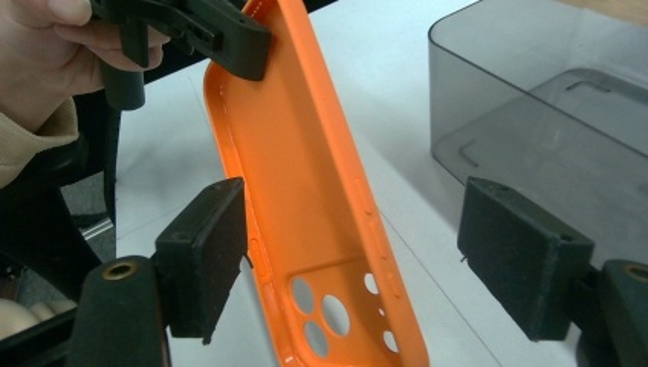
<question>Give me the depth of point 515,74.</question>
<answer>258 mm</answer>
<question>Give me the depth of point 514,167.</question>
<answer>174 mm</answer>
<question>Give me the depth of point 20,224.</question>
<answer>411 mm</answer>
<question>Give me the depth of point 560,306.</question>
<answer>66 mm</answer>
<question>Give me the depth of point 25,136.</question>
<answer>229 mm</answer>
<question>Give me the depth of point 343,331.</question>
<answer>198 mm</answer>
